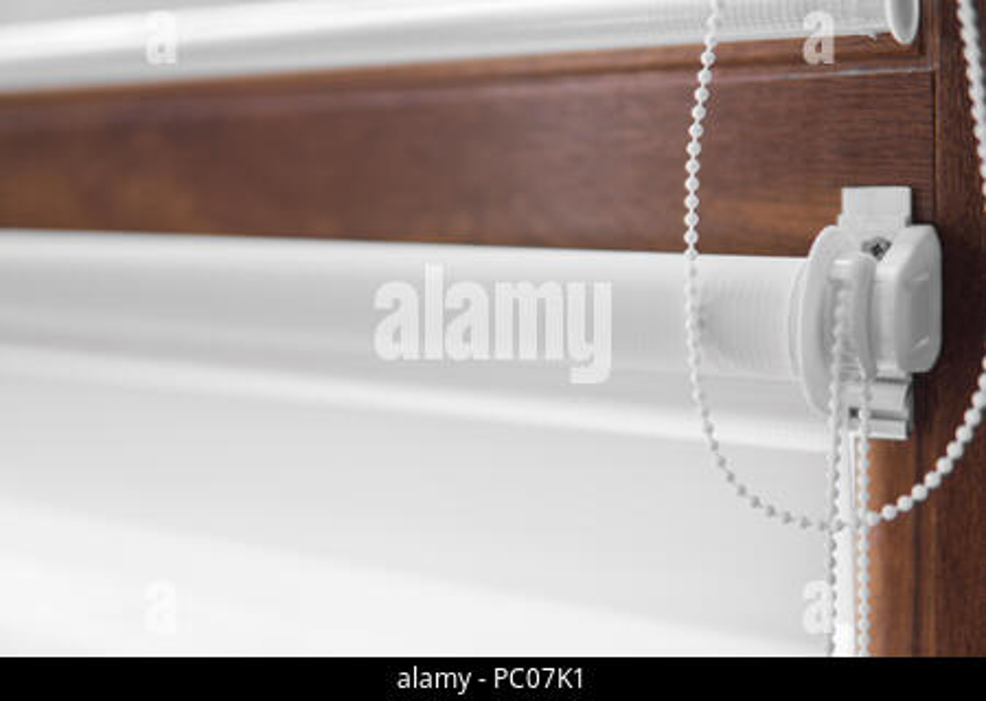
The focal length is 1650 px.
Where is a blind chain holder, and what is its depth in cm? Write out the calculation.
Pixel: (875, 305)
Opposite edges: (873, 434), (879, 189)
Size in pixels = sqrt((879 - 873)^2 + (434 - 189)^2) = 245 px
True size: about 5.8 cm
Depth = focal length * true size / size in pixels = 1650 * 5.8 / 245 = 39.1 cm
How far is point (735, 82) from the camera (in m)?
0.436
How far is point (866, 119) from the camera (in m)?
0.417
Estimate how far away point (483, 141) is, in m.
0.480
